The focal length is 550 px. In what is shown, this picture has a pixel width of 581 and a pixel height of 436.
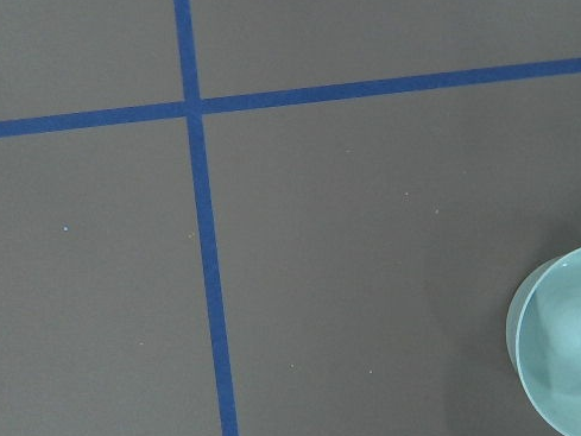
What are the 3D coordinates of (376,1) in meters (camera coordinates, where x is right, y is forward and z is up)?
(0.056, 0.355, 0.142)

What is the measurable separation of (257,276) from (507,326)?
0.16 m

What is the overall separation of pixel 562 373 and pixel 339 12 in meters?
0.28

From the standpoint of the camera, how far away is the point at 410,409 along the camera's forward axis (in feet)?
1.17

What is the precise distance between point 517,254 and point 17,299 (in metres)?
0.32

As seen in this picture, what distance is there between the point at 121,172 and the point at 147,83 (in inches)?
2.34

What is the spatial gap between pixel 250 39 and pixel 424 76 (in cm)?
11.6

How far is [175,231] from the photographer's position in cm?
35.8

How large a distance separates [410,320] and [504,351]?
0.07m

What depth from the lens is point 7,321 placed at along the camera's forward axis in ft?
1.18

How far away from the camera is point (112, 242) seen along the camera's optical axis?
35.8 cm

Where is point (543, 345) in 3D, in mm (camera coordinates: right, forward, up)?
(166, 354, -83)

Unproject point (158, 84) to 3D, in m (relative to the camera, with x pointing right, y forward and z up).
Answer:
(-0.084, 0.357, 0.085)

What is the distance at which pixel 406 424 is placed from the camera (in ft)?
1.17

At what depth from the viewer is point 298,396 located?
1.174 ft

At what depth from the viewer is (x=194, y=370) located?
1.176 feet

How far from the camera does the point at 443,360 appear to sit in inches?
14.07

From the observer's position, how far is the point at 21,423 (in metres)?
0.36
